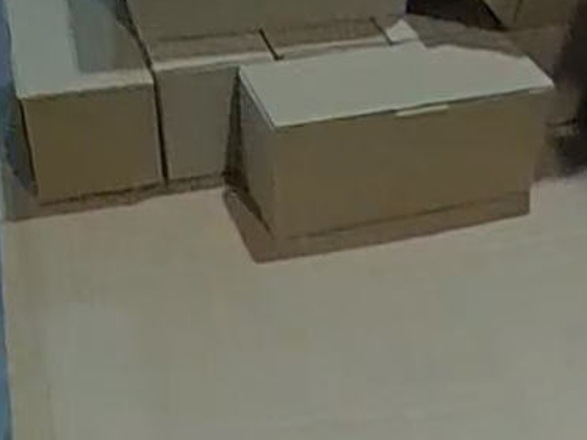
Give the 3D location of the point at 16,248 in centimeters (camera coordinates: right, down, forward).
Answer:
(-19.6, 2.0, 68.5)

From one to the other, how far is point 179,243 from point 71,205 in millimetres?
99

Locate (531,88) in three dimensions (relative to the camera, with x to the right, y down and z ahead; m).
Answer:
(0.174, -0.096, 0.707)

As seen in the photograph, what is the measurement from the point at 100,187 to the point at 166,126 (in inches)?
2.67

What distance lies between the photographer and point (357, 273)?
0.665 meters

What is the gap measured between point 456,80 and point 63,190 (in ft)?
0.993

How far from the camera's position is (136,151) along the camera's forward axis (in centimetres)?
72.1

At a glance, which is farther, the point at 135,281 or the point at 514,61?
the point at 514,61

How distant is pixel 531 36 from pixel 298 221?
0.835ft

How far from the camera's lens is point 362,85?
0.679 meters

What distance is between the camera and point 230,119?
0.713 meters

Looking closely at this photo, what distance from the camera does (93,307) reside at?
636 mm

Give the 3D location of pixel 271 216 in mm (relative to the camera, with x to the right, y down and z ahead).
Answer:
(-16, -2, 709)

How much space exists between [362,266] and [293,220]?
70mm

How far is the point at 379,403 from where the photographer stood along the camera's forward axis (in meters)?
0.567

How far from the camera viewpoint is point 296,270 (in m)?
0.672

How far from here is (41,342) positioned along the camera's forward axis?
611 millimetres

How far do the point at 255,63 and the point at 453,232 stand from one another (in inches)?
7.55

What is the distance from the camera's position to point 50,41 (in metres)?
0.838
